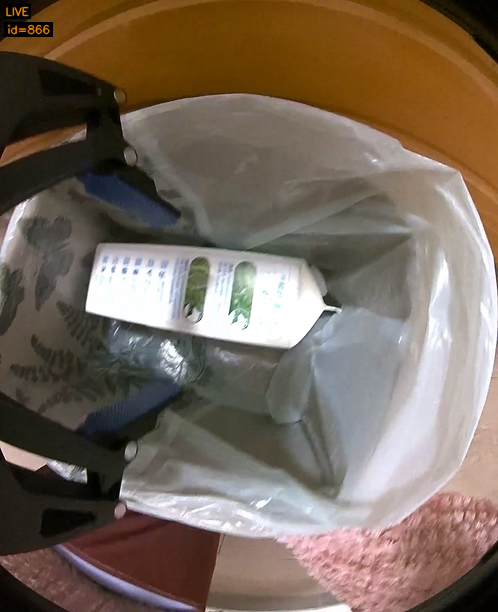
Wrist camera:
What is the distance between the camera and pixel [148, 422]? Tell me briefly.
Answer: Roughly 7.5 cm.
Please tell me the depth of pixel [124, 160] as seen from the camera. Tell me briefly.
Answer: It's about 5.9 cm away.
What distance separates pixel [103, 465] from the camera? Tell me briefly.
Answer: Pixel [103, 465] sits about 5.0 cm away.
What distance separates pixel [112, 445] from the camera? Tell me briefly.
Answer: The depth is 5.6 cm.
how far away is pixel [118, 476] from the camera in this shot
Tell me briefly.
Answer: Estimated at 5.5 cm.
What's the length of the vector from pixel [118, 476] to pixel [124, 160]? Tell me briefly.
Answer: Just about 10.5 cm.
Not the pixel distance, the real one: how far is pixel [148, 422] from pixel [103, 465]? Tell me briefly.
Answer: They're about 2.7 cm apart.
